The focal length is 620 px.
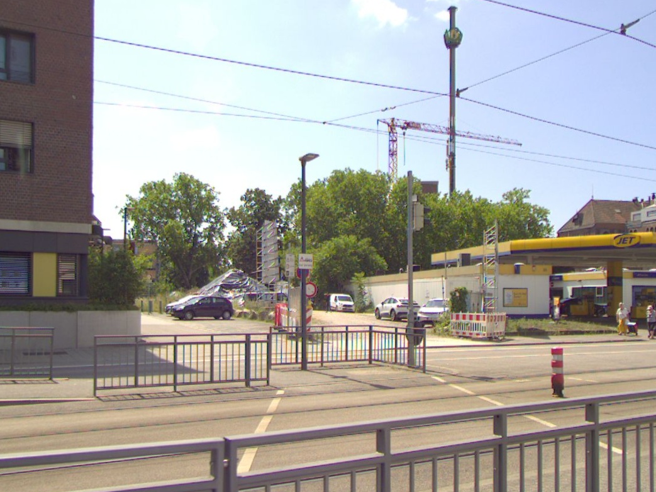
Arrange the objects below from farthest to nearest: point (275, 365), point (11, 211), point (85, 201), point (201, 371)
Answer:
1. point (85, 201)
2. point (11, 211)
3. point (275, 365)
4. point (201, 371)

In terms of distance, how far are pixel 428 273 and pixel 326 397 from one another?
34.9 m

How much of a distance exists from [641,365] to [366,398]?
27.3 feet

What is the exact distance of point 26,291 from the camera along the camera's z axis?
19643 mm

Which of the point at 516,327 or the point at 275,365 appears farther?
the point at 516,327

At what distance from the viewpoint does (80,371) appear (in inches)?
466

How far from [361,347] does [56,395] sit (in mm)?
11209

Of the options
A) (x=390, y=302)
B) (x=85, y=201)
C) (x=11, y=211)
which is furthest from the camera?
(x=390, y=302)

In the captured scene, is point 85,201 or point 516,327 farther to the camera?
point 516,327

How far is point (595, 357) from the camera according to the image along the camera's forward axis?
53.6 ft

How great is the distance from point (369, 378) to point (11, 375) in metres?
6.63

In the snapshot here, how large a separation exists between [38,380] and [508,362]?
402 inches

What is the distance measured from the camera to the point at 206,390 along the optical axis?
10158mm

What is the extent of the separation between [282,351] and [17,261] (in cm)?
962

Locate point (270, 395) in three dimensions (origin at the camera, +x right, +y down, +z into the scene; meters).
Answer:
(-0.92, 2.27, 9.60)

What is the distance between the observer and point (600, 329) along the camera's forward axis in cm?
2974

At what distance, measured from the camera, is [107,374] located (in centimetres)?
1145

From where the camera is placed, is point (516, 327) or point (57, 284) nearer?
point (57, 284)

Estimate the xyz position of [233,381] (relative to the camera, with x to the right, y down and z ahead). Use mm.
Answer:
(-1710, 2344, 10890)

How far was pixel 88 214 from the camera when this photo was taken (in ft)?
68.6

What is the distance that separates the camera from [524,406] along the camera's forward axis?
29.5ft

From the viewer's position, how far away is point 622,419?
8246mm

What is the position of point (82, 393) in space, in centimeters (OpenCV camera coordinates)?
(-388, 224, 936)
